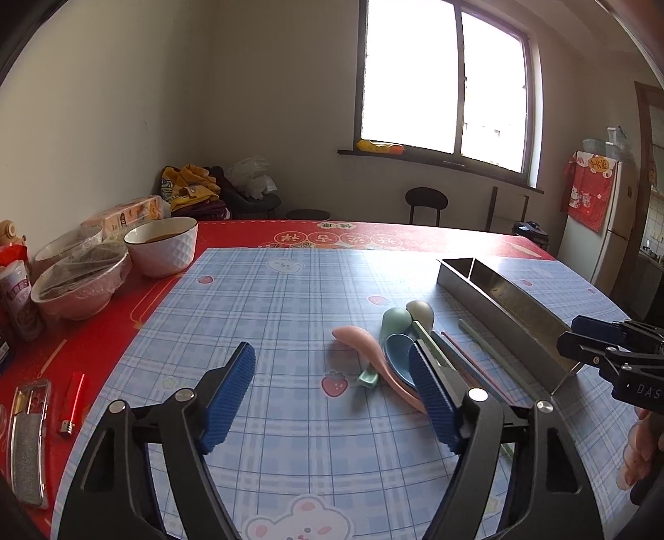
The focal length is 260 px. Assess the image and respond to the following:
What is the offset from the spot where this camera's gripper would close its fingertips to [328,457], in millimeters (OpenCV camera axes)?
(-1, 100, 25)

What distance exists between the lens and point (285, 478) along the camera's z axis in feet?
0.448

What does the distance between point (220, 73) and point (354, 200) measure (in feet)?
3.551

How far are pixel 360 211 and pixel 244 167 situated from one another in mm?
676

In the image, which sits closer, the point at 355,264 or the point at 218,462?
the point at 218,462

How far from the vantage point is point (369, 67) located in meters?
1.126

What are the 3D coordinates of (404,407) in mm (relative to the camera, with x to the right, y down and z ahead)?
(66, 116, 198)

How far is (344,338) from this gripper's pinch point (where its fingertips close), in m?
0.126

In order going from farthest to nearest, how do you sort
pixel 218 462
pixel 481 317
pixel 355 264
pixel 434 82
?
pixel 434 82
pixel 355 264
pixel 481 317
pixel 218 462

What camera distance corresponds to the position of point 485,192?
1.378m

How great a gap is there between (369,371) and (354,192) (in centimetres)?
125.4

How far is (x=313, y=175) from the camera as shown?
1.294 m

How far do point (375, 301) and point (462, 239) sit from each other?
43.0 cm

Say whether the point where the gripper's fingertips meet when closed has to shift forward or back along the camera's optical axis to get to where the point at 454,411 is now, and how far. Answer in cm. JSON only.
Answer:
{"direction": "back", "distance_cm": 6.5}

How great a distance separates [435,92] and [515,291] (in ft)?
4.983

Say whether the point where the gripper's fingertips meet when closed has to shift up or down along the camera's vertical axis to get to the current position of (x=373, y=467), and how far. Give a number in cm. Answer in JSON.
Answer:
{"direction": "down", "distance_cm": 10.6}

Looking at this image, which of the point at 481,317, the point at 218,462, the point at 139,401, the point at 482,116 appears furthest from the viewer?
the point at 482,116

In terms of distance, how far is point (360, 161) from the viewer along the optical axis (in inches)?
50.32

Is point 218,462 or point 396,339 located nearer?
point 218,462

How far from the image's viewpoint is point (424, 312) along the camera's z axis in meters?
0.303

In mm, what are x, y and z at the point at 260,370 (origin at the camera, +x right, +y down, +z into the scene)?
(-67, 91, 230)

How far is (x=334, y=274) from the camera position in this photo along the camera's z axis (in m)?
0.416

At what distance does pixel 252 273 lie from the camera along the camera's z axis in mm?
405

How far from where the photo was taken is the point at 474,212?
143.2cm

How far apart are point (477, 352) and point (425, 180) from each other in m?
1.315

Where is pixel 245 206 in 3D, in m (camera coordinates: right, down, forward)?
(-0.362, -0.297, 1.025)

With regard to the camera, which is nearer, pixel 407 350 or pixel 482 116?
pixel 407 350
